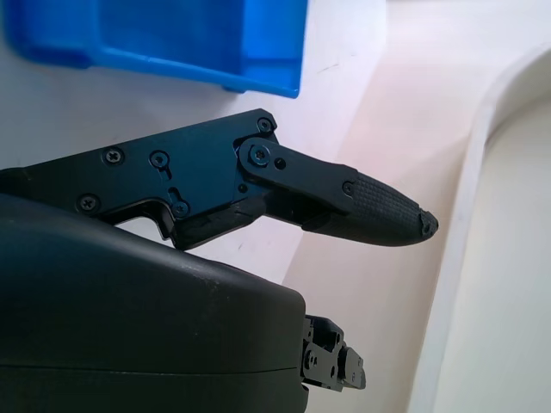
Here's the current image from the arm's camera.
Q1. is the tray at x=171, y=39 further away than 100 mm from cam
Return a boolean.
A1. True

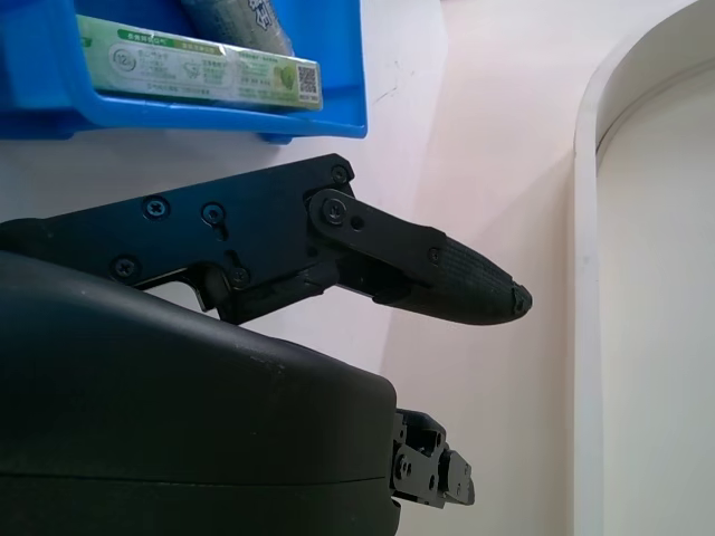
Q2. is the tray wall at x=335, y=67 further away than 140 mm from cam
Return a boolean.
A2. True

